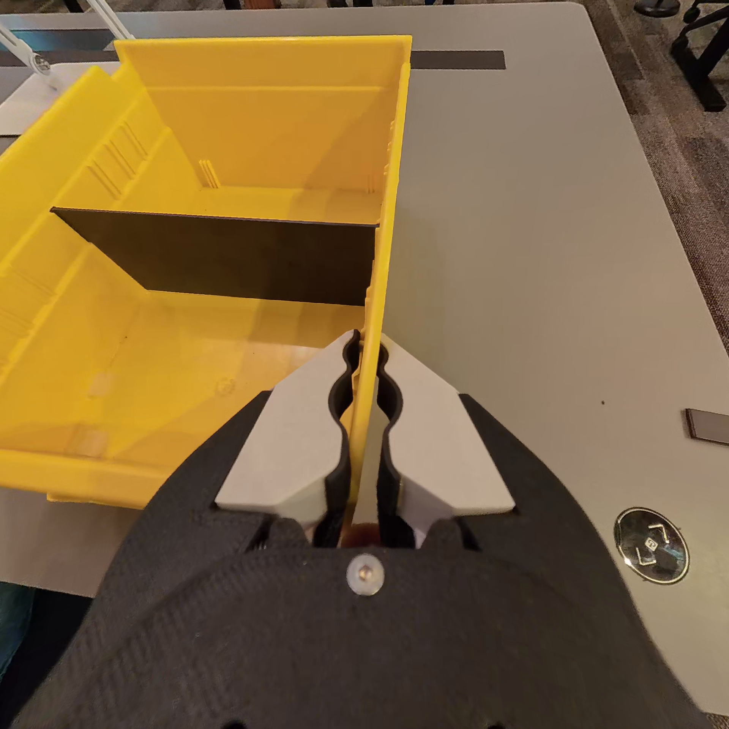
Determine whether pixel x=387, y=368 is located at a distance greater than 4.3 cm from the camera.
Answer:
Yep.
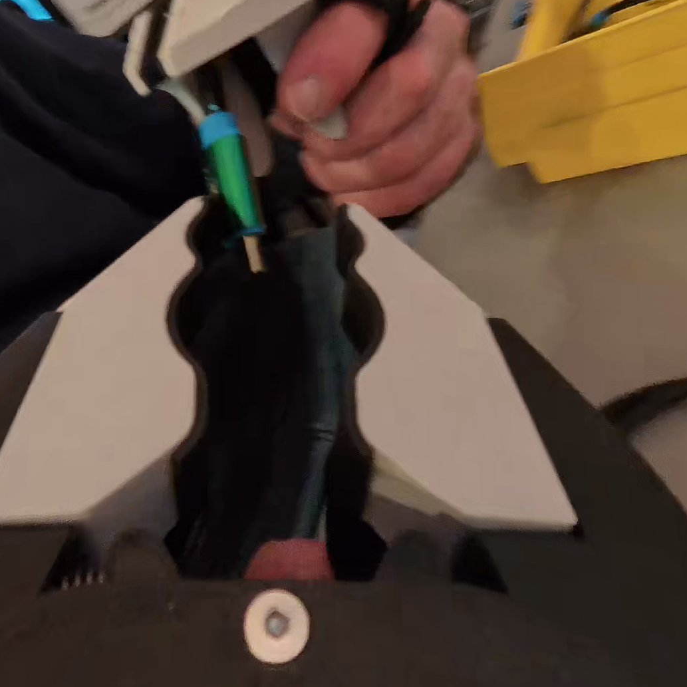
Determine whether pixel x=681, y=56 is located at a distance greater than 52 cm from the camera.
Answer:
Nope.
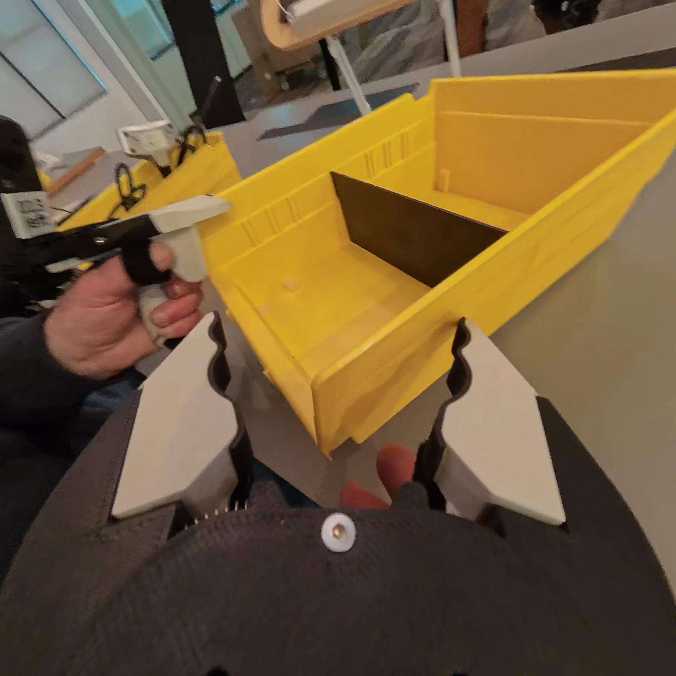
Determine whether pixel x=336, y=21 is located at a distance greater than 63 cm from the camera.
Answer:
Nope.
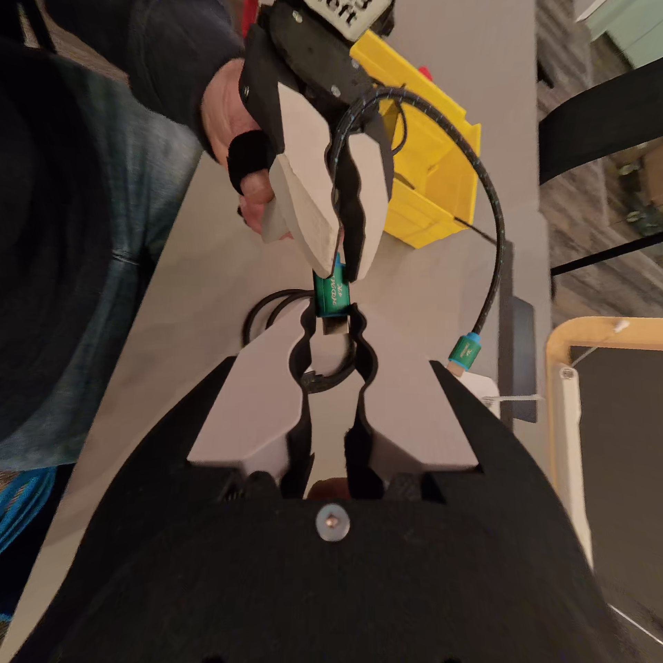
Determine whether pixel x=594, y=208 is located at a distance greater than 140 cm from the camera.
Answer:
Yep.
